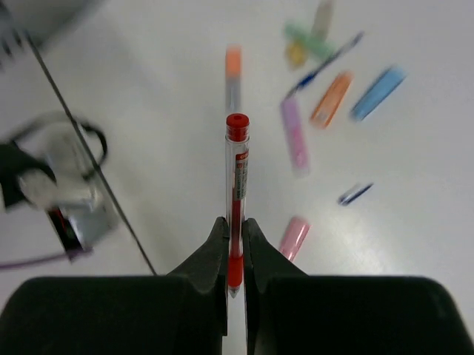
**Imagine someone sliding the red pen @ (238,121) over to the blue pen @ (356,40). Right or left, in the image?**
right

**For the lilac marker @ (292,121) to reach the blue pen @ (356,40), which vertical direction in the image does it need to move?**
up

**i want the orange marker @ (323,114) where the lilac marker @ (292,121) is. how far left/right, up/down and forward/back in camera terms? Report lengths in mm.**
43 mm left / 9 mm down / 8 mm forward

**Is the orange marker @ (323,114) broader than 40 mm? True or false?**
false

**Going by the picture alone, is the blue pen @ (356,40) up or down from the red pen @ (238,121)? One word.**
up

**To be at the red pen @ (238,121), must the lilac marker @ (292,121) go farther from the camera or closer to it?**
closer

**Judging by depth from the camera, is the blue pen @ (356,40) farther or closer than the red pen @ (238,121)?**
farther

